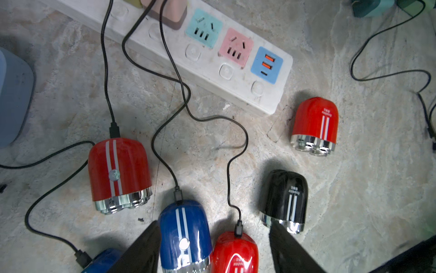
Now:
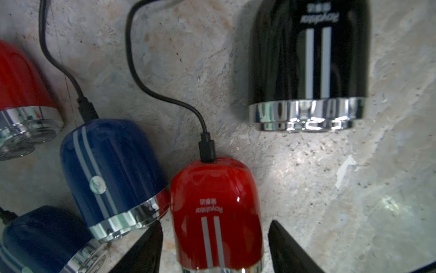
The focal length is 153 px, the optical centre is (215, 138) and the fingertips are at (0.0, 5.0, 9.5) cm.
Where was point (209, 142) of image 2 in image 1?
[241, 226]
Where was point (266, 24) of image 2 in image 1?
[275, 184]
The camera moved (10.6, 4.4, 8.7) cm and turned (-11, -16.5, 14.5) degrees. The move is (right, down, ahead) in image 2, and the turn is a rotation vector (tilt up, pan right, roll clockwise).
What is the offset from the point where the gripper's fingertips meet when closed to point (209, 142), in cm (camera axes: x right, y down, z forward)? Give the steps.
Same point in image 1: (241, 226)
Lens distortion: small
With the camera's turn undone = (241, 226) rotated by (11, 16.5, -14.5) degrees = (304, 183)
Disparity in x = 304 − 209 = 95 px
Pixels from centre = 304 − 215 = 89 px
Depth = (focal length × move right − pixels from centre × move ahead) ÷ disparity = (153 × 10.6 − 89 × 8.7) ÷ 95 = (1621.8 − 774.3) ÷ 95 = 847.5 ÷ 95 = 8.9 cm
Right of the camera = (x − centre x) × depth ÷ focal length = (209 − 215) × 8.9 ÷ 153 = -0.3 cm
Down from the camera = (y − centre y) × depth ÷ focal length = (142 − 138) × 8.9 ÷ 153 = 0.2 cm
From the fingertips = (right, down, depth) − fingertips = (-0.3, 0.2, 8.9) − (0.0, 5.0, 9.5) = (-0.3, -4.8, -0.6) cm
Between the fingers? no
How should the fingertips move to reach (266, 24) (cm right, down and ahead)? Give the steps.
Same point in image 1: (275, 184)
Lens distortion: small, but non-square pixels can throw off triangulation
Depth ≈ 7.5 cm
Right of the camera ≈ 2.6 cm
Down from the camera ≈ -5.3 cm
From the fingertips = (right, down, depth) − fingertips = (2.6, -5.3, 7.5) − (0.0, 5.0, 9.5) = (2.6, -10.3, -2.0) cm
Between the fingers? no
